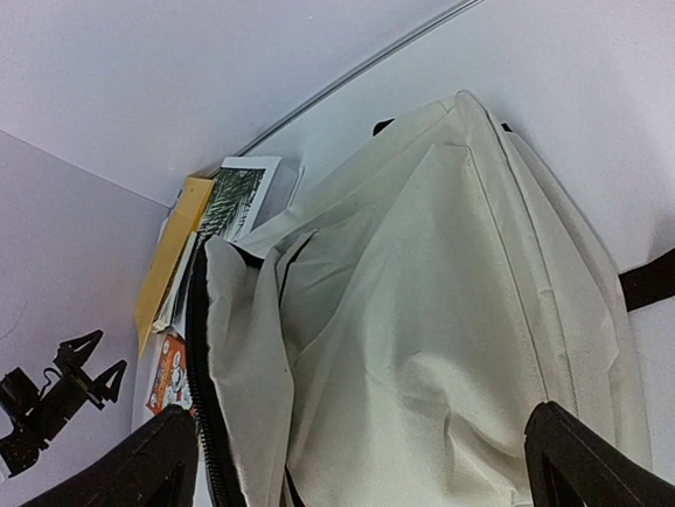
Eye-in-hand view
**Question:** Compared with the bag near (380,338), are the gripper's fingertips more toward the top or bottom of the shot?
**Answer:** bottom

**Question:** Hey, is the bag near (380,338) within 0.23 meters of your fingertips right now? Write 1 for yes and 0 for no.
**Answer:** 1

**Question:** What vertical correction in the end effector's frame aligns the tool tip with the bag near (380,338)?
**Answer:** 0.051 meters down

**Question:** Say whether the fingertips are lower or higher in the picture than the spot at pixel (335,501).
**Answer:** higher

